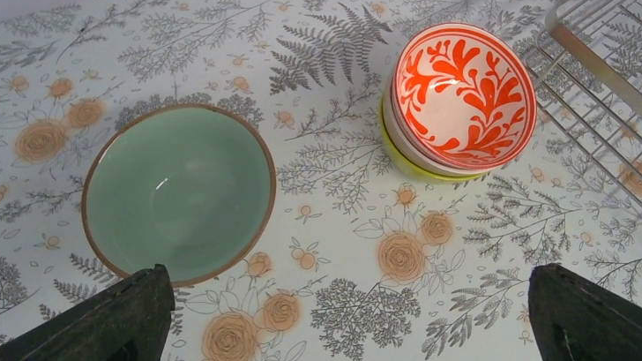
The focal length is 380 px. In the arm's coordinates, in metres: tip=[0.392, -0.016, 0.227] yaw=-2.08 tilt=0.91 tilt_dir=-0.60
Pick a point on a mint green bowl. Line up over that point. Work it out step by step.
Mint green bowl: pixel (179, 190)
Where the gripper would land: (317, 326)
Offset right in the picture ≈ -0.105 m
Offset up in the picture ≈ 0.088 m
Picture right, in the arm's axes = (cos(yaw), sin(yaw)) = (cos(-2.08), sin(-2.08)) = (-0.487, -0.873)
Picture up, in the arm's axes = (-sin(yaw), cos(yaw)) = (0.873, -0.487)
Move = offset right × picture right + offset up × picture up = -0.105 × (-0.487, -0.873) + 0.088 × (0.873, -0.487) = (0.128, 0.049) m
Goal = tip + move = (0.392, -0.016) + (0.128, 0.049) = (0.520, 0.033) m
Length of the move = √(0.128² + 0.049²) = 0.137 m
Lined up to begin with (within 0.02 m)? 0.137 ≥ 0.02, so no
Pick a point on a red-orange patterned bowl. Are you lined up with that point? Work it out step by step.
Red-orange patterned bowl: pixel (462, 89)
Where the gripper would land: (317, 326)
Offset right in the picture ≈ 0.118 m
Offset up in the picture ≈ 0.183 m
Picture right, in the arm's axes = (cos(yaw), sin(yaw)) = (cos(-2.08), sin(-2.08)) = (-0.487, -0.873)
Picture up, in the arm's axes = (-sin(yaw), cos(yaw)) = (0.873, -0.487)
Move = offset right × picture right + offset up × picture up = 0.118 × (-0.487, -0.873) + 0.183 × (0.873, -0.487) = (0.102, -0.192) m
Goal = tip + move = (0.392, -0.016) + (0.102, -0.192) = (0.494, -0.208) m
Length of the move = √(0.102² + (-0.192)²) = 0.217 m
Lined up (within 0.02 m)? 0.217 ≥ 0.02, so no
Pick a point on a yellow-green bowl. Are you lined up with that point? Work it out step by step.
Yellow-green bowl: pixel (403, 164)
Where the gripper would land: (317, 326)
Offset right in the picture ≈ 0.065 m
Offset up in the picture ≈ 0.118 m
Picture right, in the arm's axes = (cos(yaw), sin(yaw)) = (cos(-2.08), sin(-2.08)) = (-0.487, -0.873)
Picture up, in the arm's axes = (-sin(yaw), cos(yaw)) = (0.873, -0.487)
Move = offset right × picture right + offset up × picture up = 0.065 × (-0.487, -0.873) + 0.118 × (0.873, -0.487) = (0.071, -0.114) m
Goal = tip + move = (0.392, -0.016) + (0.071, -0.114) = (0.463, -0.130) m
Length of the move = √(0.071² + (-0.114)²) = 0.134 m
Lined up (within 0.02 m)? 0.134 ≥ 0.02, so no
